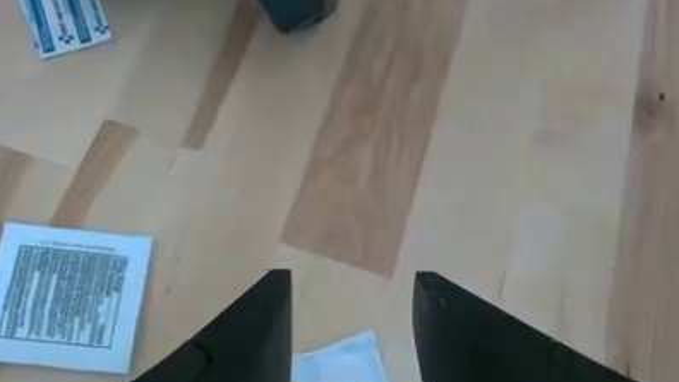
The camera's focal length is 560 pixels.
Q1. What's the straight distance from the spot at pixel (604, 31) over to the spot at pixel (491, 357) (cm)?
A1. 25.1

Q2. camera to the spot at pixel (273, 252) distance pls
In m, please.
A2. 0.211

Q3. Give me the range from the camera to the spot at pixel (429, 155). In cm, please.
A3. 23.9

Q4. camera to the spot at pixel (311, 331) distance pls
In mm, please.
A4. 201

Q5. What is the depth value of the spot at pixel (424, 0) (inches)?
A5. 10.6

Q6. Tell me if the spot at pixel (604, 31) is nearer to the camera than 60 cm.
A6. yes

